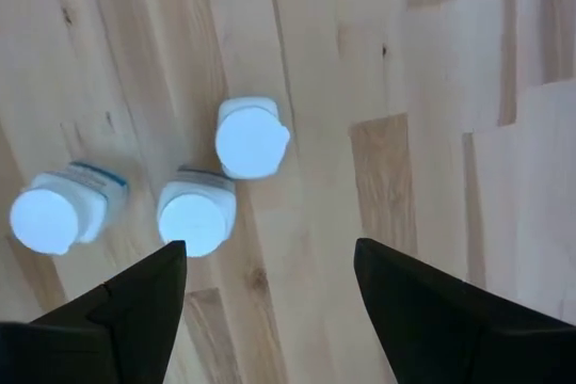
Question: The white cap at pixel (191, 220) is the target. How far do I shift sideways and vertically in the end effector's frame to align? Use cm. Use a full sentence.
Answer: Aligning the claw with the white cap at pixel (191, 220) in the gripper frame takes 3.8 cm left and 2.6 cm down.

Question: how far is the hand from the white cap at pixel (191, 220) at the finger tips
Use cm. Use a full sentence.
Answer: The Euclidean distance from the gripper fingertips to the white cap at pixel (191, 220) is 9.8 cm.

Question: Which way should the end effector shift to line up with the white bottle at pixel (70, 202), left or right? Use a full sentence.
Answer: The lateral correction needed for the white bottle at pixel (70, 202) is to the left.

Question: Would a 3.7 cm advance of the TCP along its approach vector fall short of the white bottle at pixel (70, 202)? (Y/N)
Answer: Y

